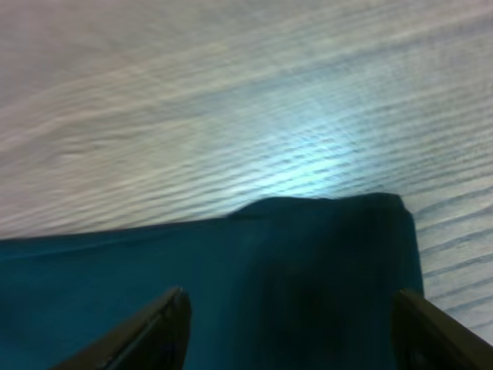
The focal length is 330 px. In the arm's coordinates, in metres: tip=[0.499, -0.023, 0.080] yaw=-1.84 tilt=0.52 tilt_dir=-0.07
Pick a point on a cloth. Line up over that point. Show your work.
Cloth: at (290, 268)
Going straight down, the gripper lands at: (306, 262)
Gap right in the picture ≈ -0.009 m
Gap up in the picture ≈ -0.004 m
Picture right, in the arm's axes = (cos(yaw), sin(yaw)) = (cos(-1.84), sin(-1.84)) = (-0.266, -0.964)
Picture up, in the arm's axes = (-sin(yaw), cos(yaw)) = (0.964, -0.266)
Move = gap right × picture right + gap up × picture up = -0.009 × (-0.266, -0.964) + (-0.004) × (0.964, -0.266) = (-0.001, 0.010) m
Goal = tip + move = (0.499, -0.023) + (-0.001, 0.010) = (0.498, -0.013) m
Length of the move = √((-0.001)² + 0.010²) = 0.010 m
Lined up before the move (within 0.02 m)? 0.010 < 0.02, so yes
